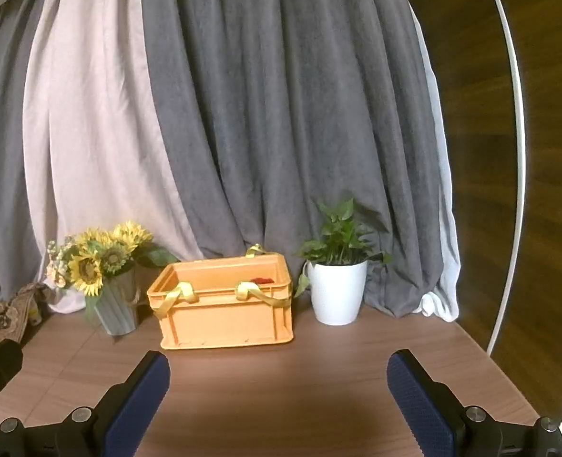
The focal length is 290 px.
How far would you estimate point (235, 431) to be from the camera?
356 millimetres

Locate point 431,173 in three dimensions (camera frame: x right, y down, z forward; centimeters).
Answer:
(32.5, -12.7, 57.3)

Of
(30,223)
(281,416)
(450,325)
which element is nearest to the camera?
(281,416)

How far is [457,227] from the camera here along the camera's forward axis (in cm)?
59.6

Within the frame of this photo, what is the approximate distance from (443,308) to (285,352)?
15.86 inches

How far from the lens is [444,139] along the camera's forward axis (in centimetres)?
59.4

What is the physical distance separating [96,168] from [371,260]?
2.557 feet

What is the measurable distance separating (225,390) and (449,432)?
47.5 cm

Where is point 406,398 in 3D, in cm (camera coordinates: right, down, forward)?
(4.4, 5.7, 8.2)

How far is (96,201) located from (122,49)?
42.5 cm

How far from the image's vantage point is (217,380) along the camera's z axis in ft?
1.551

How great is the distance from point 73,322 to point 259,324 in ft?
1.922

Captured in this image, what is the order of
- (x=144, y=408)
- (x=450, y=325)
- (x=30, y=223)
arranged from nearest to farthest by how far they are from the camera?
(x=144, y=408), (x=450, y=325), (x=30, y=223)

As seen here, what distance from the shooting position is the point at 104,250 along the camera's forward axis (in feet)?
1.780

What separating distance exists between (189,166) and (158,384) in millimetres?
660

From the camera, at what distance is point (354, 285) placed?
60.9 centimetres

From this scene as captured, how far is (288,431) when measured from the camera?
0.353 meters

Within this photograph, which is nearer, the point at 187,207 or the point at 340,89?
the point at 340,89

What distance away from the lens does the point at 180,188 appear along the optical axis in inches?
29.92

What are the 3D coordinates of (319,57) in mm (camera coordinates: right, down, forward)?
(91, -411, 613)

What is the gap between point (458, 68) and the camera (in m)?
0.494

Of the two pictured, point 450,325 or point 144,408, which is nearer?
point 144,408

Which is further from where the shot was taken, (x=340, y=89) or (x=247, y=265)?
(x=247, y=265)
